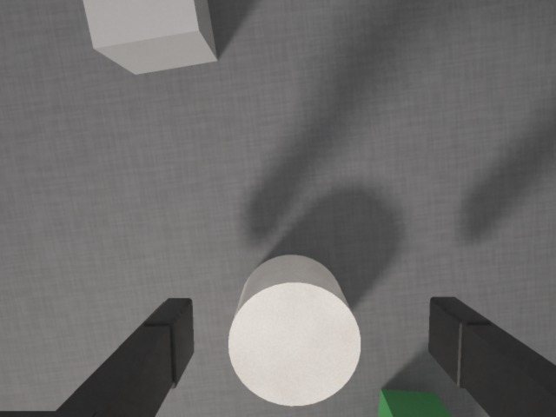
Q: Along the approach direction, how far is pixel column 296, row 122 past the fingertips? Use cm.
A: 3.2cm
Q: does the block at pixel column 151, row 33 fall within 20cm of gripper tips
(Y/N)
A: Y
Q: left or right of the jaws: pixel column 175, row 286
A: left
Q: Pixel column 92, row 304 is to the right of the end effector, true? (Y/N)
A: N
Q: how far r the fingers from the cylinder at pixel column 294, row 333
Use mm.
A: 7mm
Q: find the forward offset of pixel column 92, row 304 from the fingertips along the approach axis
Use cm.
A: 3.6cm
